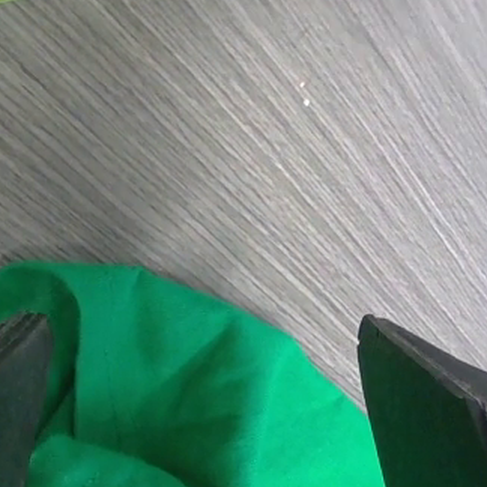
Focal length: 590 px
By my estimate, the green cloth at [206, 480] is 19 cm from the camera.
